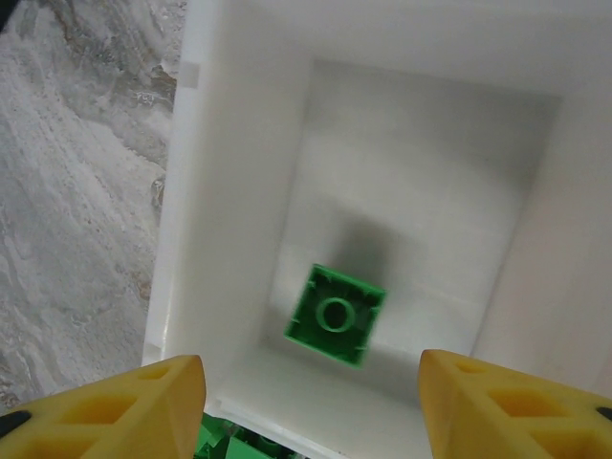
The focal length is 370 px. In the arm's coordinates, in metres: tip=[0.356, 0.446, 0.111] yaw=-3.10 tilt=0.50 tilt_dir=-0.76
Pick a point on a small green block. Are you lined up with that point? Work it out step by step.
Small green block: at (338, 306)
Spot straight below the gripper: (367, 299)
Offset right in the picture ≈ -0.011 m
Offset up in the picture ≈ -0.004 m
Picture right, in the arm's axes = (cos(yaw), sin(yaw)) = (cos(-3.10), sin(-3.10)) = (-0.999, -0.042)
Picture up, in the arm's axes = (-sin(yaw), cos(yaw)) = (0.042, -0.999)
Move = offset right * picture right + offset up * picture up = -0.011 * (-0.999, -0.042) + (-0.004) * (0.042, -0.999) = (0.011, 0.004) m
Target = tip + move = (0.356, 0.446) + (0.011, 0.004) = (0.367, 0.450) m
Distance to move = sqrt(0.011^2 + 0.004^2) = 0.012 m
Lined up (within 0.02 m)? 0.012 < 0.02, so yes
